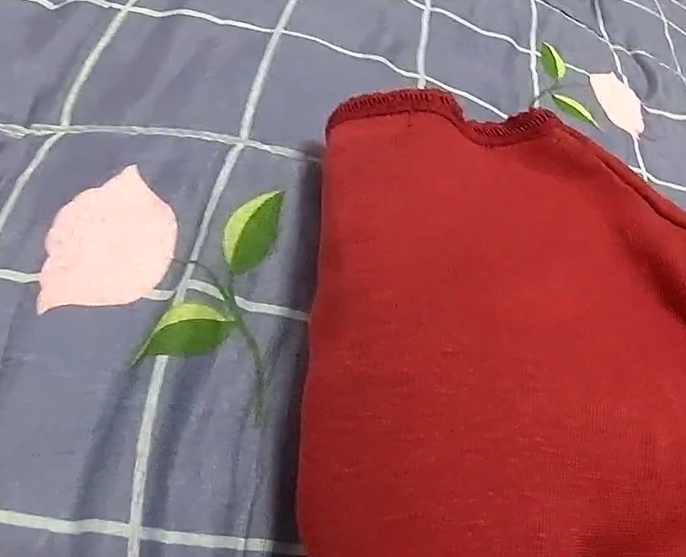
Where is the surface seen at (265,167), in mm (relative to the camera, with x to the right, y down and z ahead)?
(-28, -40, 218)

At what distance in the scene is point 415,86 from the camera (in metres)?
0.28

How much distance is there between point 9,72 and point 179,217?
10.1 centimetres

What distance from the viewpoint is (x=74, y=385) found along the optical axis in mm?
156

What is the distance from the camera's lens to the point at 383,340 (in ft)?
0.52

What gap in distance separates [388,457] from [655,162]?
0.917ft

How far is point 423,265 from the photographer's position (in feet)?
0.57

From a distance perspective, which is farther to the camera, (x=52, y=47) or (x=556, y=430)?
(x=52, y=47)

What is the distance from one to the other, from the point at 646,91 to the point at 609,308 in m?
0.26

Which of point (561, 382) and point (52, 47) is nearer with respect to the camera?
point (561, 382)

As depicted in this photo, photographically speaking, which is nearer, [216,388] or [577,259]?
[216,388]

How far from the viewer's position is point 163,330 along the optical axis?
17.2 centimetres

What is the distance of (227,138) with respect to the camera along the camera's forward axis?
0.728 feet

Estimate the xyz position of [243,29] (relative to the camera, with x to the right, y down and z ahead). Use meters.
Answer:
(-0.046, -0.110, 0.258)

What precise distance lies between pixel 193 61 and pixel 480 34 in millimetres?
170

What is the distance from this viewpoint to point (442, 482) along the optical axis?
0.14 metres

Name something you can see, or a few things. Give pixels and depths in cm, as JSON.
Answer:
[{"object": "bedspread", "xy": [18, 88], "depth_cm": 20.4}, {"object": "folded red garment", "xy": [549, 376], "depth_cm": 15.9}]

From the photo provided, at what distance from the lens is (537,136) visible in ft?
0.71
